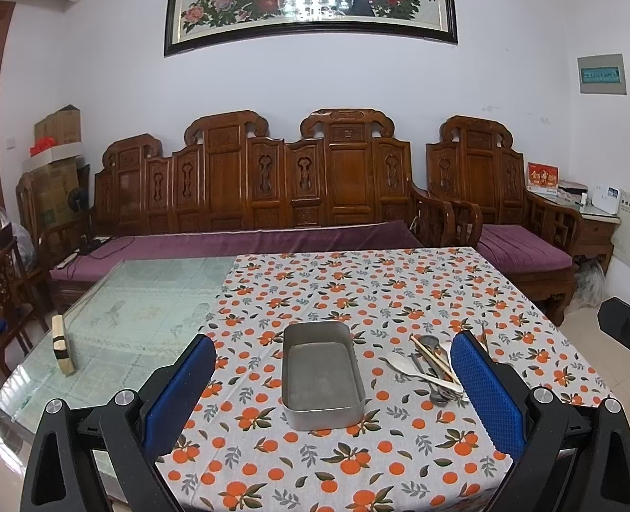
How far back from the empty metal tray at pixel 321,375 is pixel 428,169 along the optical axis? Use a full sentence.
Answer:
Depth-wise, pixel 428,169 exceeds the empty metal tray at pixel 321,375 by 3.5 ft.
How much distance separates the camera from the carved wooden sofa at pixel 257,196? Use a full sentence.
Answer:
In camera coordinates, the carved wooden sofa at pixel 257,196 has a depth of 5.2 ft.
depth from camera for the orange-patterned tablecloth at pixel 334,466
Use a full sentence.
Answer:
Measured from the camera, the orange-patterned tablecloth at pixel 334,466 is 1.1 ft away.
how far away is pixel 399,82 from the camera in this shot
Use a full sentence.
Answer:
Pixel 399,82 is at a depth of 4.6 ft.
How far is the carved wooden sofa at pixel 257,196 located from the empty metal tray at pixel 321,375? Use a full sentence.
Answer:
Measured point to point, the carved wooden sofa at pixel 257,196 and the empty metal tray at pixel 321,375 are 4.2 ft apart.
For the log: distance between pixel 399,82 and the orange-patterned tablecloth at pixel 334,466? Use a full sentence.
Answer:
Going straight from pixel 399,82 to the orange-patterned tablecloth at pixel 334,466 covers 5.7 ft.
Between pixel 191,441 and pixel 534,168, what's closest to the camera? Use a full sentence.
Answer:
Looking at pixel 191,441 and pixel 534,168, the camera sits closer to pixel 191,441.
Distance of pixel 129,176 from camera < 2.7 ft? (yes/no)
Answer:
No.
